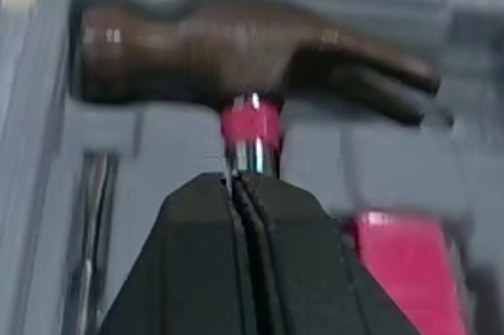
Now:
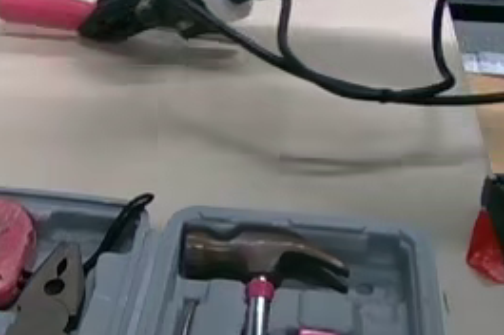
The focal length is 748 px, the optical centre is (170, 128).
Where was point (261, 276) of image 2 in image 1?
[254, 98]
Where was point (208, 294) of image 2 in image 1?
[138, 138]
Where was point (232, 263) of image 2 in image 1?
[188, 70]
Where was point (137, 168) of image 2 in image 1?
out of view
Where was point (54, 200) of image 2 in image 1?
out of view
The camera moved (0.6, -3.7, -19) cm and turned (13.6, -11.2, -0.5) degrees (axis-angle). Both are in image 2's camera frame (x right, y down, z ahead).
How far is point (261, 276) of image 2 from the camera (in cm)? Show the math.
In image 1: (254, 98)
Lens distortion: small
Corrected for the turn = (254, 98) rotated by (-13.6, 11.2, 0.5) degrees = (411, 282)
Shift in x = 411 - 261 = 150 px
Pixels from centre = 411 - 170 = 241 px
Depth = (focal length * move right - pixels from centre * move ahead) / shift = (748 * 0.6 - 241 * (-19)) / 150 = (448.8 - (-4579)) / 150 = 5027.8 / 150 = 33.5 cm
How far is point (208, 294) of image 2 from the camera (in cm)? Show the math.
In image 1: (138, 138)
Lens distortion: small
Corrected for the turn = (138, 138) rotated by (-13.6, 11.2, 0.5) degrees = (286, 322)
Shift in x = 286 - 208 = 78 px
Pixels from centre = 286 - 170 = 116 px
Depth = (focal length * move right - pixels from centre * move ahead) / shift = (748 * 0.6 - 116 * (-19)) / 78 = (448.8 - (-2204)) / 78 = 2652.8 / 78 = 34.0 cm
